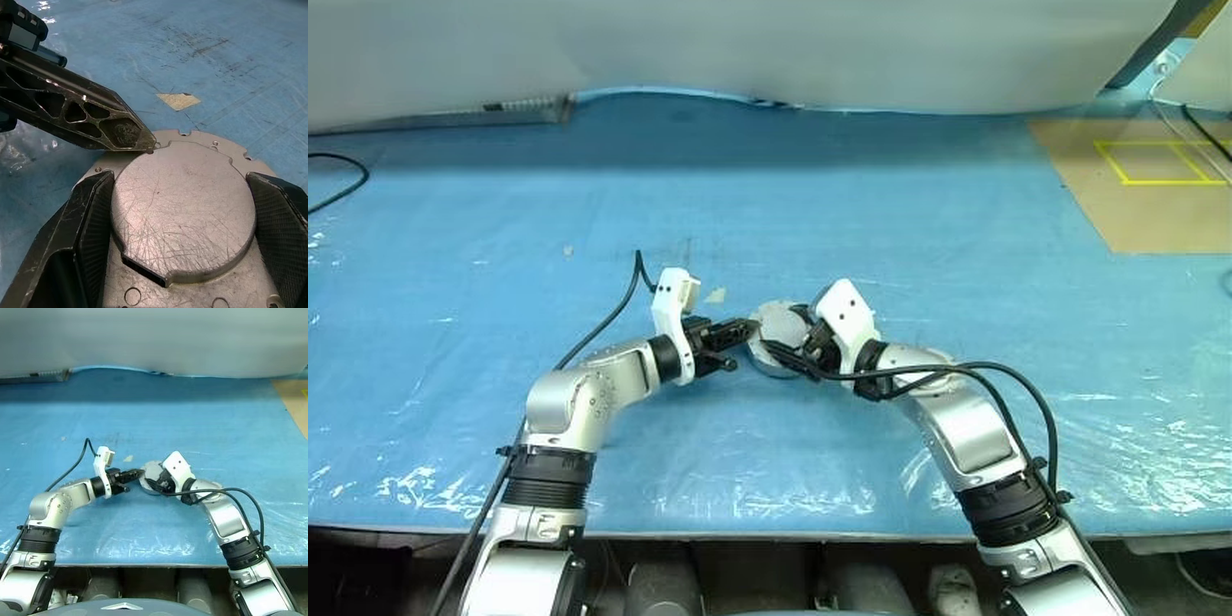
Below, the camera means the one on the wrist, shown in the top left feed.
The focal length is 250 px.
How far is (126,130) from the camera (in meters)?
0.109

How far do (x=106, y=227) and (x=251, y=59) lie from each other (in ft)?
0.746

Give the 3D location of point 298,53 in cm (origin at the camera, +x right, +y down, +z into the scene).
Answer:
(14.6, -10.1, 25.5)

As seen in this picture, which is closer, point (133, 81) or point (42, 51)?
point (42, 51)

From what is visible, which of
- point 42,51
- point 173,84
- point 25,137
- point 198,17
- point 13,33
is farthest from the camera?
point 198,17

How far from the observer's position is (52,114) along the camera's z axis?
4.10 inches

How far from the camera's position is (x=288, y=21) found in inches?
12.02

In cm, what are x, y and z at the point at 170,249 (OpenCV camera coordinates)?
(0.5, 3.1, 8.2)

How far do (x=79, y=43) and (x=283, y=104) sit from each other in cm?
20.9

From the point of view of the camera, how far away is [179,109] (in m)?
0.199

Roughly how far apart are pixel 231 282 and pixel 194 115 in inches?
5.28

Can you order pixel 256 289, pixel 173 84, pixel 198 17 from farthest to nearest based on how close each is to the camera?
pixel 198 17
pixel 173 84
pixel 256 289

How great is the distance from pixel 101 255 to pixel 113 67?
0.195 metres

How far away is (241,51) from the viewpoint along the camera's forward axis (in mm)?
257

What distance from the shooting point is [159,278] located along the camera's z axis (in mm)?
77

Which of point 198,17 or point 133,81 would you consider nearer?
point 133,81

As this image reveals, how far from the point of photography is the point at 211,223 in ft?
0.289

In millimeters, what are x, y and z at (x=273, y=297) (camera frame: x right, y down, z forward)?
(37, 44, 77)

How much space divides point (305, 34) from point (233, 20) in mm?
82

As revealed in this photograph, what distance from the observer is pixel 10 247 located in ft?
0.418

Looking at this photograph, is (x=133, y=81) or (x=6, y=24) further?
(x=133, y=81)

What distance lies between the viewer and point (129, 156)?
0.112 m

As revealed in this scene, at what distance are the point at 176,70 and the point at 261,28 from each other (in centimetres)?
13.8
